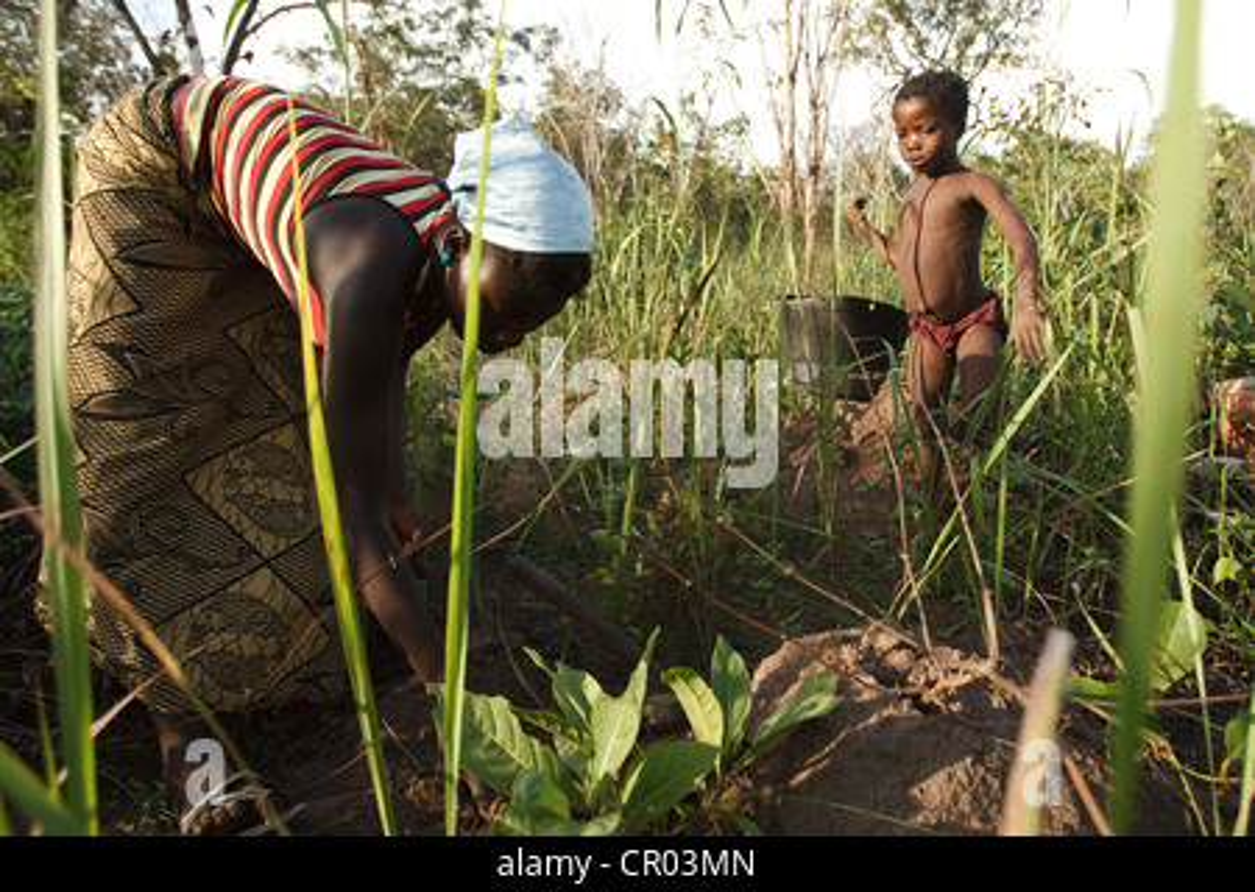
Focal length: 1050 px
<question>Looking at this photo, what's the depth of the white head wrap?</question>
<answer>About 1.39 m.</answer>
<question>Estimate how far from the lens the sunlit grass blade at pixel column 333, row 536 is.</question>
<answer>About 0.91 m.</answer>
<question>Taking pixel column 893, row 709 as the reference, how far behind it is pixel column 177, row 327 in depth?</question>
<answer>About 0.29 m.</answer>
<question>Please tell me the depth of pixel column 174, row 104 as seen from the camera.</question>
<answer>About 1.61 m.</answer>
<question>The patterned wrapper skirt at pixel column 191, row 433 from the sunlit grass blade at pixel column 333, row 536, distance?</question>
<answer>About 0.83 m.</answer>
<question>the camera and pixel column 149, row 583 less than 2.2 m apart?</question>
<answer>Yes.</answer>
